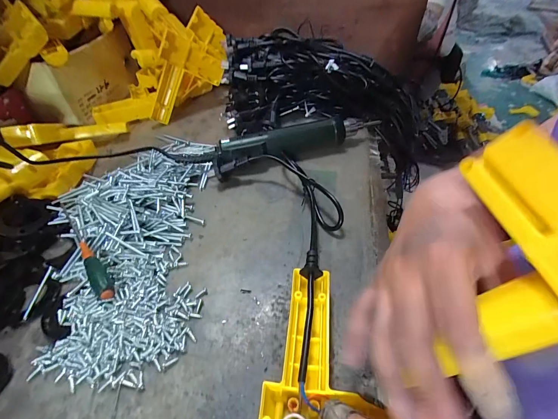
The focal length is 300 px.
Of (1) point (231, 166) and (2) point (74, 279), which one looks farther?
(1) point (231, 166)

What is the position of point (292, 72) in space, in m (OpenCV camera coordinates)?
(0.023, -0.229, 0.505)

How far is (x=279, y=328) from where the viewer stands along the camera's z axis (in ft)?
0.89

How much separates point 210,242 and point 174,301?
0.255 feet

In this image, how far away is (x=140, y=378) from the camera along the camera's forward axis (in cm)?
24.2

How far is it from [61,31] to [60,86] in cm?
9.2

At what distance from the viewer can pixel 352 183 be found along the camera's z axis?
0.40m

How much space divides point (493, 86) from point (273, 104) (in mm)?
2265

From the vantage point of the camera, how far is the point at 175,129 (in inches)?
21.37

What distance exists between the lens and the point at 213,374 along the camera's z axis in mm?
247

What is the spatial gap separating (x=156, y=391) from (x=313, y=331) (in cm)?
13.4

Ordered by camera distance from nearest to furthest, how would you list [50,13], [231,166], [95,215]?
1. [95,215]
2. [231,166]
3. [50,13]

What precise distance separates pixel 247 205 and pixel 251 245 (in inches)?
2.61

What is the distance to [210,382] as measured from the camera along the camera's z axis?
24.3 cm

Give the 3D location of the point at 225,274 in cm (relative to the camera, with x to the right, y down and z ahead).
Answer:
(-5.5, 6.7, 31.3)

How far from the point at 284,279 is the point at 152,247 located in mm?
146

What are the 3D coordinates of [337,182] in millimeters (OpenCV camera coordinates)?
(79, -37, 409)

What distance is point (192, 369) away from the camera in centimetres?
25.0

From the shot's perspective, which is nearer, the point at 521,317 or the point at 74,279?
the point at 521,317

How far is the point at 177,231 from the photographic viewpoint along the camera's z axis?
1.164 feet

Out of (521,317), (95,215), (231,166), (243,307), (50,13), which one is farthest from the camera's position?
(50,13)

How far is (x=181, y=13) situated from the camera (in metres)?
0.78

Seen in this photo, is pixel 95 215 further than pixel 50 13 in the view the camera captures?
No
